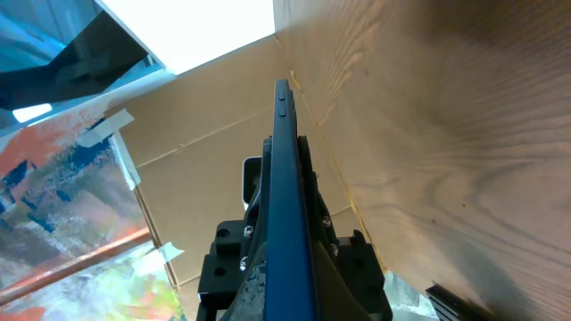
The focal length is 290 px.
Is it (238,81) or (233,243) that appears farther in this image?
(238,81)

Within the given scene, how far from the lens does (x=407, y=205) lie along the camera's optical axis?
1.518 feet

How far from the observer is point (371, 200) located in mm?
655

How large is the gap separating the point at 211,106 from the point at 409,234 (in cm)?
70.0

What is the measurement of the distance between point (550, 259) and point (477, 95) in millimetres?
141

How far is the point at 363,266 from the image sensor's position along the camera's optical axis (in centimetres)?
16.8

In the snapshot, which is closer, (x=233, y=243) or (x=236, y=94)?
(x=233, y=243)

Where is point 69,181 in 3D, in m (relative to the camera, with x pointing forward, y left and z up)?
(0.948, 0.707, -0.074)

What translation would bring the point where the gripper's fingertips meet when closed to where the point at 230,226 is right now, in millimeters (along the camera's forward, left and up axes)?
(88, 33, -8)

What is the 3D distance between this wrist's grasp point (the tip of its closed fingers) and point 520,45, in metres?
0.199

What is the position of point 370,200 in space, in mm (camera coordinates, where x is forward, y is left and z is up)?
(663, -201, -94)

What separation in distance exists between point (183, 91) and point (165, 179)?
295mm

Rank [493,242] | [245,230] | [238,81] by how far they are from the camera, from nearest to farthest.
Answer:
[245,230]
[493,242]
[238,81]

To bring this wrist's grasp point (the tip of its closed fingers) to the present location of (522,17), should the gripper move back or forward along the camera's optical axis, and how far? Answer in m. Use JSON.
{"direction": "forward", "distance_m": 0.074}

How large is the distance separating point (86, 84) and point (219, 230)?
1.013 metres

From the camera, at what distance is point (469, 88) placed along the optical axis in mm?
231

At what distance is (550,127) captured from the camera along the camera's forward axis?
181 mm

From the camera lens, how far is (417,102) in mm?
312

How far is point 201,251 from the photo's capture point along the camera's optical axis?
2.933ft

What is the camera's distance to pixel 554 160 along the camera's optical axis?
0.188m

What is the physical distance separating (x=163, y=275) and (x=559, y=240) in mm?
941

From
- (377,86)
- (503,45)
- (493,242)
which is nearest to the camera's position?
(503,45)

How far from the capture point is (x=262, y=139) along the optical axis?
916 mm

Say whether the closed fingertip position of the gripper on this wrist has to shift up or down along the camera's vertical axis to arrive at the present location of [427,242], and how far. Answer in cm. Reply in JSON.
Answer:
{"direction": "down", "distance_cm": 9.4}

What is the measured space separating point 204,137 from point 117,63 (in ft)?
1.197

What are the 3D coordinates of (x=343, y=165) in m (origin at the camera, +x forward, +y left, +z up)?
(0.774, -0.161, -0.017)

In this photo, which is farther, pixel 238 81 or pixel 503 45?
pixel 238 81
